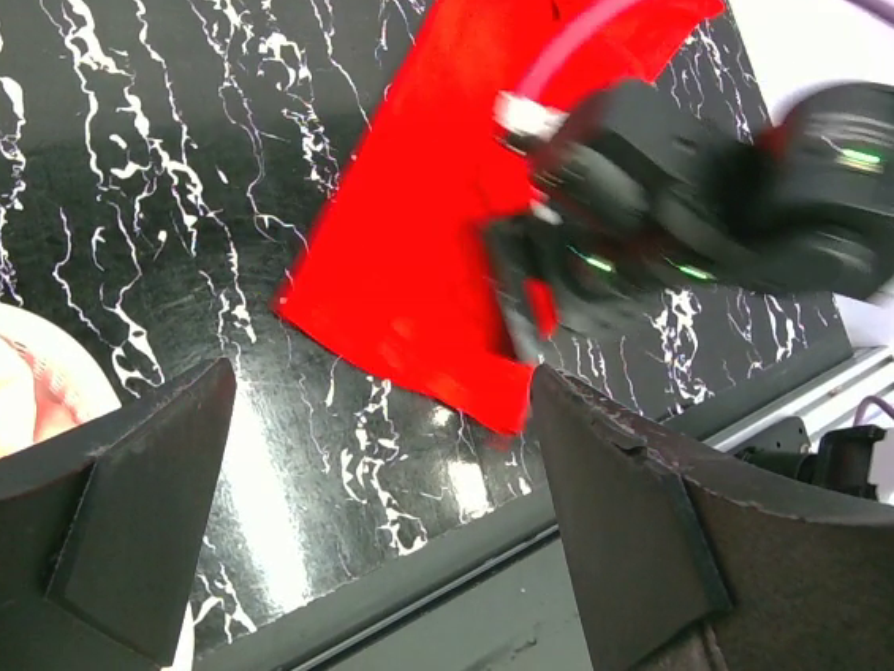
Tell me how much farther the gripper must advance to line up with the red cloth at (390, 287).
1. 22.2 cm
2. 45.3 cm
1
